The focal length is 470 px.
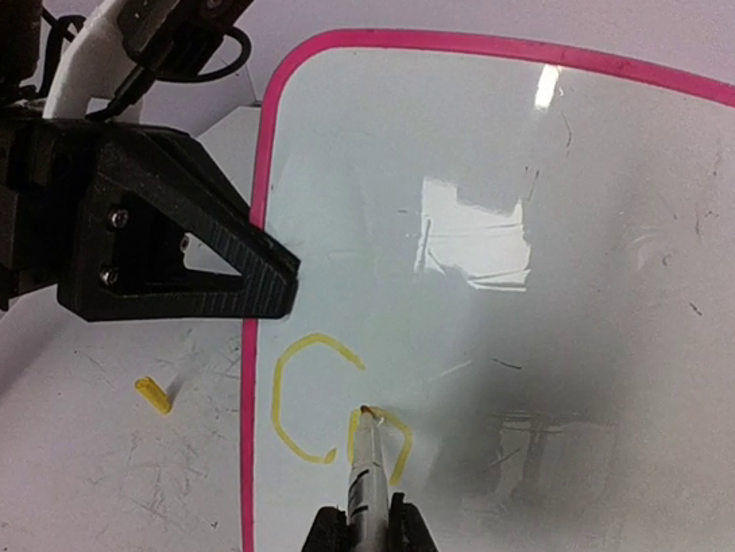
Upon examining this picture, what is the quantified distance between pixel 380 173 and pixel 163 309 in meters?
0.085

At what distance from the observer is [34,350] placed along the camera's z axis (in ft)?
1.384

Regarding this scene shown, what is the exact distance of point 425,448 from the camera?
0.138m

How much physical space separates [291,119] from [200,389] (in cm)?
28.9

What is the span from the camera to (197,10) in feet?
0.432

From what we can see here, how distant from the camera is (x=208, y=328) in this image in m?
0.403

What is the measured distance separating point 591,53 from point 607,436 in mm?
104

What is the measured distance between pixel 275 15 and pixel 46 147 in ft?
2.137

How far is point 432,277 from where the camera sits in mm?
126

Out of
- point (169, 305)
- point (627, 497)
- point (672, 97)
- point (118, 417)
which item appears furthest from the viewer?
point (118, 417)

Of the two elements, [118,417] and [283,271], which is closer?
[283,271]

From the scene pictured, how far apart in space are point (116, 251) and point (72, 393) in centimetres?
32.7

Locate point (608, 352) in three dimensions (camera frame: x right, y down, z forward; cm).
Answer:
(6.5, 2.0, 11.2)

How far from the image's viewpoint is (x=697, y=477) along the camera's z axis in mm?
109

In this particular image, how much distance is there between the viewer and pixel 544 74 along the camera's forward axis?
0.103m

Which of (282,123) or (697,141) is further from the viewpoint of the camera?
(282,123)

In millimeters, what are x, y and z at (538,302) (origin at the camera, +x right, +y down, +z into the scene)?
(45, 7, 116)

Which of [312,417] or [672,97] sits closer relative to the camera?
[672,97]

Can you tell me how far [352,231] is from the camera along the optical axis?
0.433ft

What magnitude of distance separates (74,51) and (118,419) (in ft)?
1.042

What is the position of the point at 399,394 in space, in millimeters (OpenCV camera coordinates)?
(10, 36, 137)

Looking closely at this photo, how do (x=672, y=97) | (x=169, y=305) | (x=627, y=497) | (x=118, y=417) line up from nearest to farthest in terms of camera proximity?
(x=672, y=97) < (x=627, y=497) < (x=169, y=305) < (x=118, y=417)

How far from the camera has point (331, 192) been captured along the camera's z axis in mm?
132
